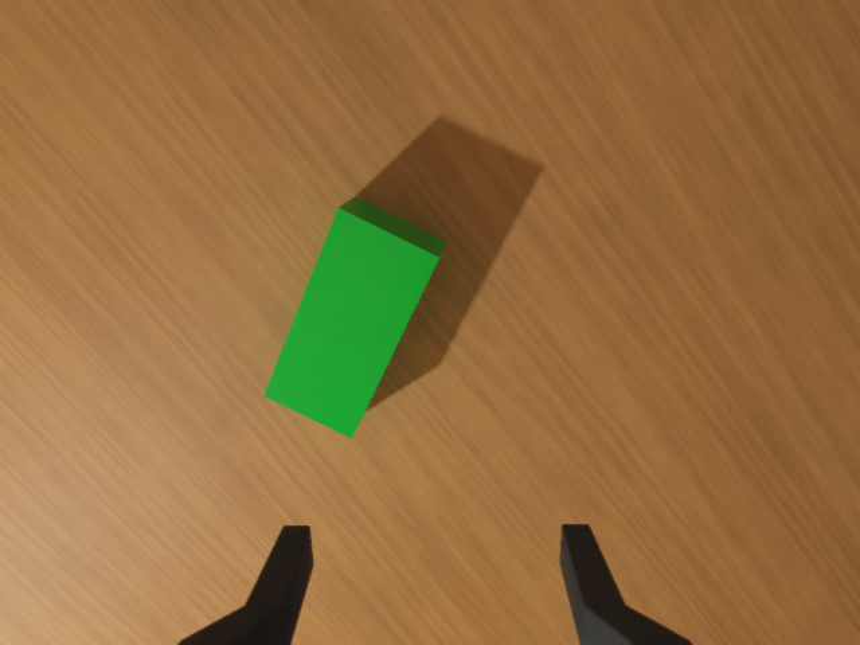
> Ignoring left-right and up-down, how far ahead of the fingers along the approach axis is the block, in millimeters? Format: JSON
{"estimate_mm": 98}
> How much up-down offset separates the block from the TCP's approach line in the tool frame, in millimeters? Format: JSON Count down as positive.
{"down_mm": -32}
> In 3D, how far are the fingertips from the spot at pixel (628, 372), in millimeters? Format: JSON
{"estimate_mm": 133}
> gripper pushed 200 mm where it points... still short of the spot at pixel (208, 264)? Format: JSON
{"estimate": false}
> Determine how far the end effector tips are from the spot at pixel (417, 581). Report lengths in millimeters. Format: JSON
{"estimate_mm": 174}
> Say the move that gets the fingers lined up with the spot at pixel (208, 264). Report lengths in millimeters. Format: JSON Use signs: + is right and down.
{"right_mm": -102, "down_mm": -45}
